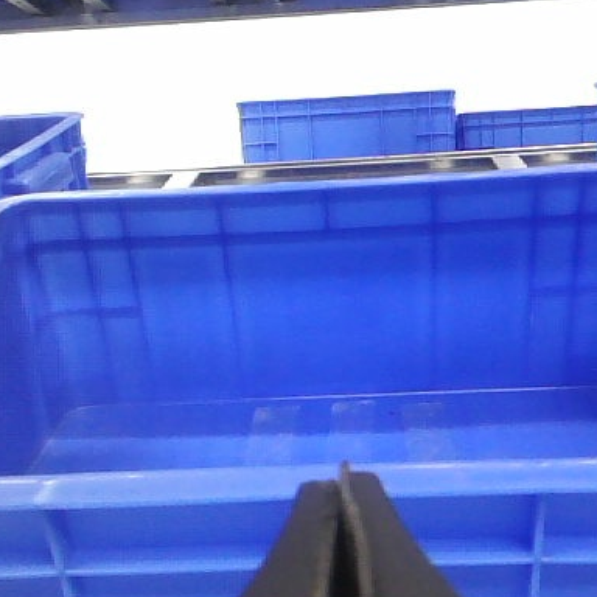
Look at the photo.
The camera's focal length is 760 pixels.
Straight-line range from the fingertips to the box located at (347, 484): 1.2 centimetres.
